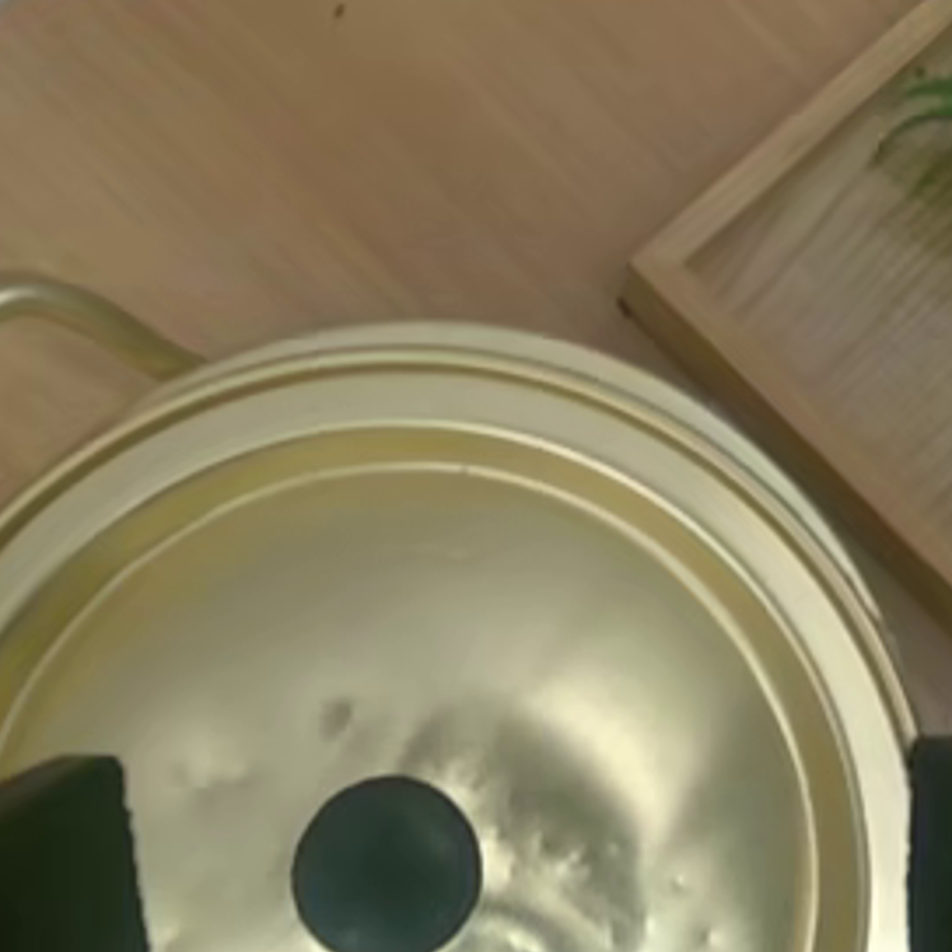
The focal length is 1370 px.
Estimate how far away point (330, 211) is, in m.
0.30
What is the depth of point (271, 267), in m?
0.30
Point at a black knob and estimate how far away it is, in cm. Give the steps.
Location: (383, 869)
Endpoints: (319, 942), (455, 806)
Size in pixels = sqrt((455 - 319)**2 + (942 - 806)**2) = 192 px
True size ~ 2.7 cm
Distance from the camera = focal length * true size / size in pixels = 1370 * 2.7 / 192 = 19.3 cm
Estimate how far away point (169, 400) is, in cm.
21.7
